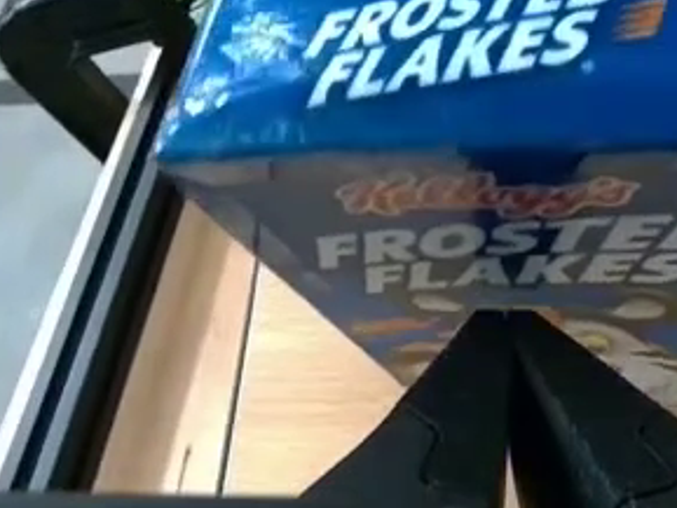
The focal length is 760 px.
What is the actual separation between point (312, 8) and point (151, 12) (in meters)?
0.219

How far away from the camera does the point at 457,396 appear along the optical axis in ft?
0.249

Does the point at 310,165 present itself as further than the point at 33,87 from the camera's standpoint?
No

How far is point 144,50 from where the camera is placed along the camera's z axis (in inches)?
12.91

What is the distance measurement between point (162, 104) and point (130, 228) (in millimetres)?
57

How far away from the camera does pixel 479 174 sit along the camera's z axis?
0.280 feet

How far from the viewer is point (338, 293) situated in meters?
0.120

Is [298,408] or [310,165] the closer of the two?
[310,165]

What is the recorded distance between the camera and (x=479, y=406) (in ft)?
0.241

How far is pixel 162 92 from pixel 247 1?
0.214 m

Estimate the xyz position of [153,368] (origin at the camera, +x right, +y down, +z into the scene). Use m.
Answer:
(-0.061, 0.038, 0.269)

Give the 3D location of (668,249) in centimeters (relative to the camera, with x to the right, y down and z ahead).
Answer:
(4.2, -0.1, 9.1)

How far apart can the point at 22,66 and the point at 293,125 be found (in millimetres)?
281

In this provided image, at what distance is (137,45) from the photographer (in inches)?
12.75

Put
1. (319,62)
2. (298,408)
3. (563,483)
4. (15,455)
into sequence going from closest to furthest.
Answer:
(563,483) → (319,62) → (298,408) → (15,455)

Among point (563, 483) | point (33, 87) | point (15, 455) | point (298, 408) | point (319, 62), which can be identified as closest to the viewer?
point (563, 483)

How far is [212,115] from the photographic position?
9.6 centimetres

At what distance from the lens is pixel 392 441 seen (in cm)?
6.7

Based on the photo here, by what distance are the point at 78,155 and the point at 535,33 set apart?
1.589 meters

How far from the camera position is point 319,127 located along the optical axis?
0.292ft

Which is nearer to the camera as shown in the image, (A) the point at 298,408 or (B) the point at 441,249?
(B) the point at 441,249

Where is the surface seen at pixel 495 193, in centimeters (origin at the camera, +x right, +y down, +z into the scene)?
(1.9, -0.7, 8.7)
